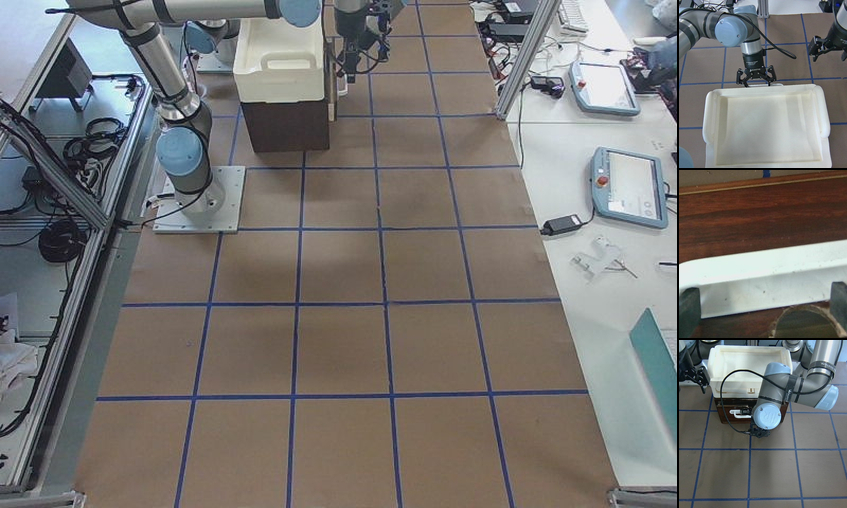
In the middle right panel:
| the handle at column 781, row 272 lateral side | right |
